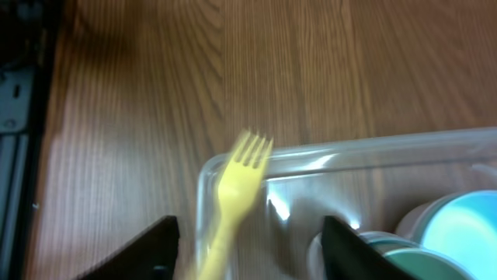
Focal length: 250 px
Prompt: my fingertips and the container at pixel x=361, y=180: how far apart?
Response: approx. 0.205 m

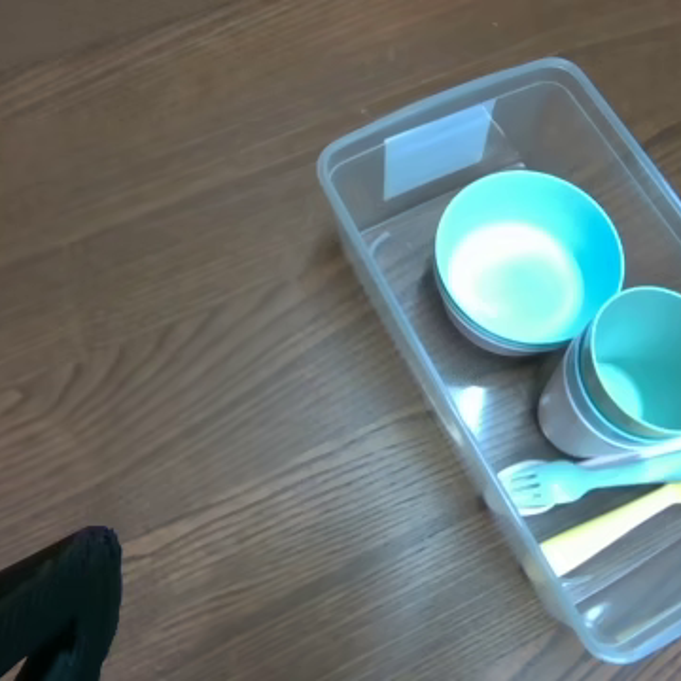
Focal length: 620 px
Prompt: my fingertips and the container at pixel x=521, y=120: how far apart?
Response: approx. 0.386 m

